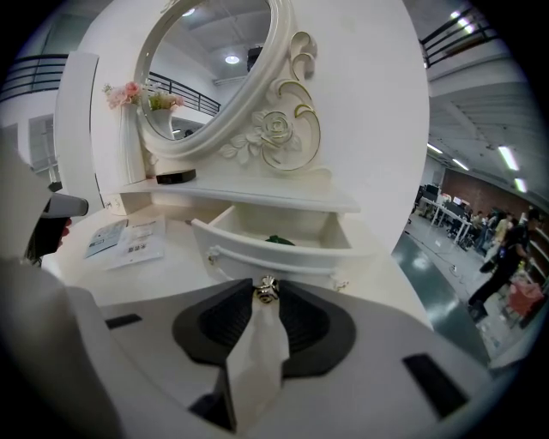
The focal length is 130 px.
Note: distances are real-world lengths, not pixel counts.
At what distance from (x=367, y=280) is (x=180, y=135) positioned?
1.721ft

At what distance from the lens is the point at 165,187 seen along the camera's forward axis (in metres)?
0.20

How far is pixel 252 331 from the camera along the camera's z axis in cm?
9.8

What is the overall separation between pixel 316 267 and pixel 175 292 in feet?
0.52

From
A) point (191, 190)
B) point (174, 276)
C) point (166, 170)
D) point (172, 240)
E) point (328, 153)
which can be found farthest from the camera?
point (166, 170)

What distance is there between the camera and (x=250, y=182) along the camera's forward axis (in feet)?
0.72

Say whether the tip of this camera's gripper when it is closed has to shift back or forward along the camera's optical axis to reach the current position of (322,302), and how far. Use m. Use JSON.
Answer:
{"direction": "back", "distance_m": 0.041}

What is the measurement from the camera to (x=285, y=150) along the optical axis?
23.0cm

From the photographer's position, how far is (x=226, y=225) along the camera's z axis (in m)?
0.16

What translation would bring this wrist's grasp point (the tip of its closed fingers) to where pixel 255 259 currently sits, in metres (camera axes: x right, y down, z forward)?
(-0.007, -0.018, 0.003)

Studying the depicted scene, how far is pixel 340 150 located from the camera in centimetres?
22.5

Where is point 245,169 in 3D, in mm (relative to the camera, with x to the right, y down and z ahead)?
(-55, -109, 270)

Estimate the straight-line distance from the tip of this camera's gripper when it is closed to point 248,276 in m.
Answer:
0.02

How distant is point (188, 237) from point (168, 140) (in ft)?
0.91

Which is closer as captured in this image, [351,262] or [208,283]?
[351,262]

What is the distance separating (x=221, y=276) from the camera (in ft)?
0.41

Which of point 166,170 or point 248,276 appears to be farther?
point 166,170

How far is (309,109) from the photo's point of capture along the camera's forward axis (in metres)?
0.19

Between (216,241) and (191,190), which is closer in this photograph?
(216,241)

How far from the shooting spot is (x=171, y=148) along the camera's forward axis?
259mm

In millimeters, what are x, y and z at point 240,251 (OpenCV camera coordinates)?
(-27, 29, 112)

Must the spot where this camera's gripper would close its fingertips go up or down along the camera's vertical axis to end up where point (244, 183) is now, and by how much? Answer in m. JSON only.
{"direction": "up", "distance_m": 0.114}

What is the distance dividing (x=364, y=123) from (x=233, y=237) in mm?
318

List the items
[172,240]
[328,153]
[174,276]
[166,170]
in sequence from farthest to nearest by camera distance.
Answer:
1. [166,170]
2. [328,153]
3. [172,240]
4. [174,276]

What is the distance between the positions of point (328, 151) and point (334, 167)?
0.04 meters

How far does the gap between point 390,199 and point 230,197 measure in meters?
0.37

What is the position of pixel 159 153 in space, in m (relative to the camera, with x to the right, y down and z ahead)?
(-0.307, -0.183, 0.270)
